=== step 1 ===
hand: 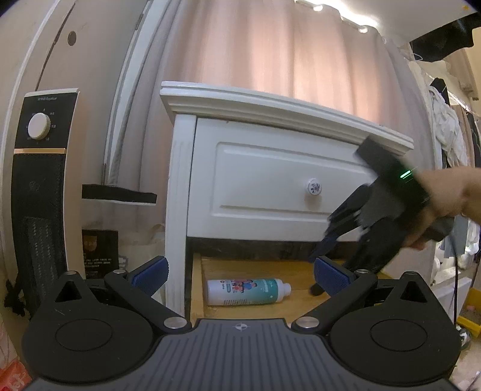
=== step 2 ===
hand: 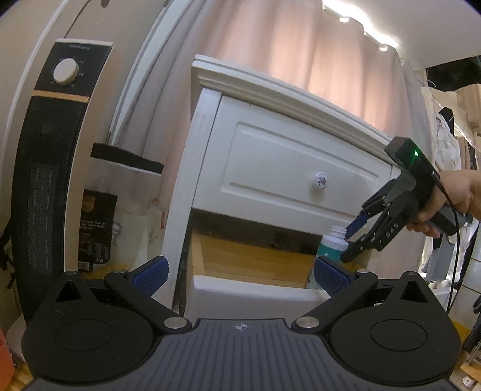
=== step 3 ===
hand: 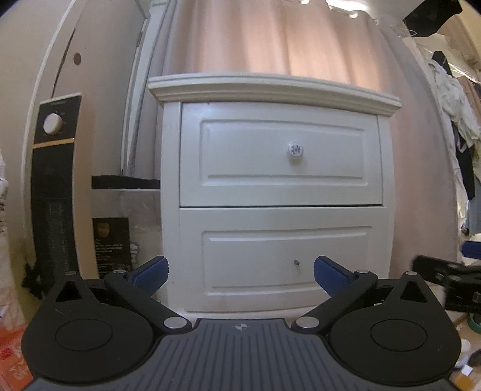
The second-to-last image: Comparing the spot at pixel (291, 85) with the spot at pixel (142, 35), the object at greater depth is the spot at pixel (142, 35).
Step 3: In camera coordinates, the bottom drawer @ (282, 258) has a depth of 0.36m.
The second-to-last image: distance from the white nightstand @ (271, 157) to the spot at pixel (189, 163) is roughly 0.13m
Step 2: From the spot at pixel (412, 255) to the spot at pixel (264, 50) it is 1.22m.
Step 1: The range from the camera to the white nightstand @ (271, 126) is 0.34m.
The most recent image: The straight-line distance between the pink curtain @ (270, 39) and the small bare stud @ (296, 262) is 0.88m.
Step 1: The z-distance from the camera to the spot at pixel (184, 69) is 0.73m.
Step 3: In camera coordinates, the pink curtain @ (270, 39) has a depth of 0.75m.
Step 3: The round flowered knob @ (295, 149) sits 0.35m from the camera.
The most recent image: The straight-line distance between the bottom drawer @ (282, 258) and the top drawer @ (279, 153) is 0.17m.
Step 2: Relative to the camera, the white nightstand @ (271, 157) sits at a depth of 0.35m.
